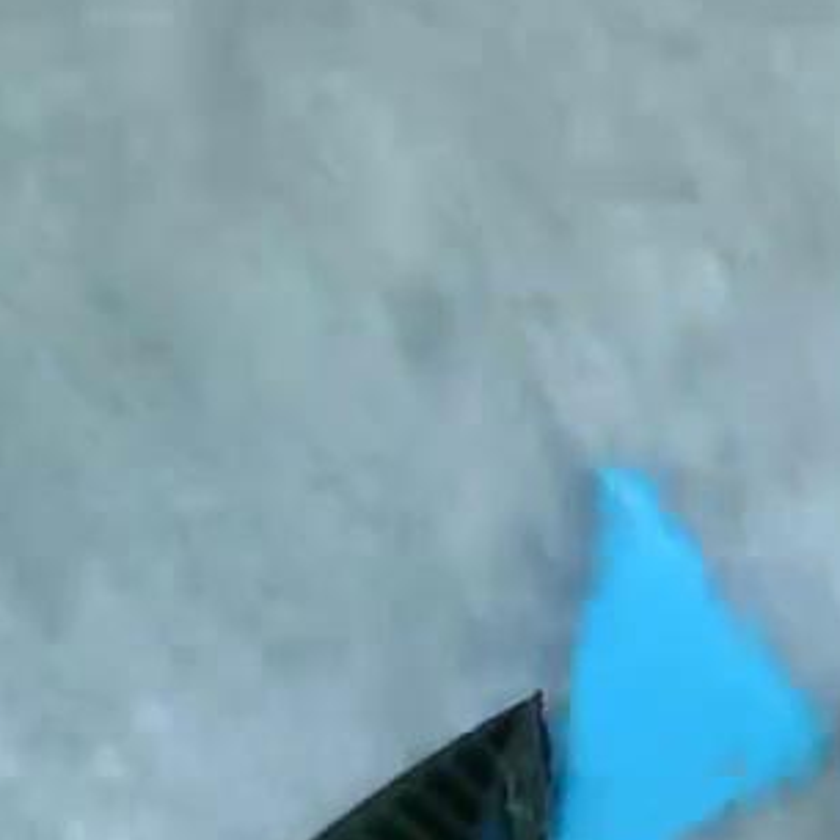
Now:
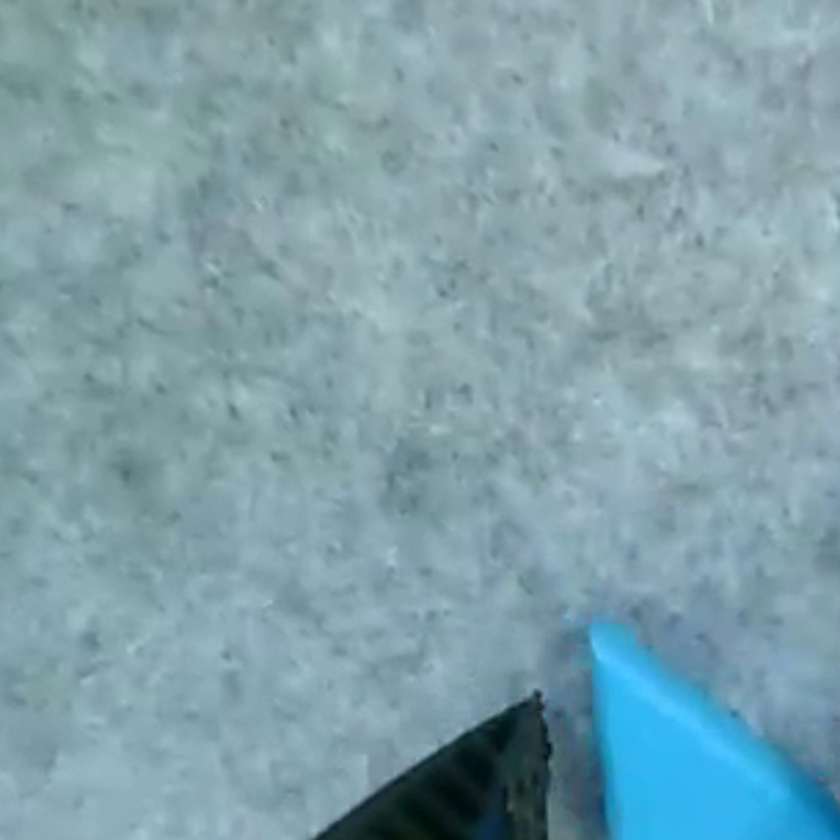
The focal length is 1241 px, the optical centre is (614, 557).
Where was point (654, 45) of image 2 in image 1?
out of view
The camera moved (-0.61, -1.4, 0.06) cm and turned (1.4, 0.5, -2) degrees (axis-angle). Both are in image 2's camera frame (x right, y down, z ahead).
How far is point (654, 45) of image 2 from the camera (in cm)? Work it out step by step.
Same point in image 1: out of view, so can't triangulate
Depth by eye ≈ 10.4 cm
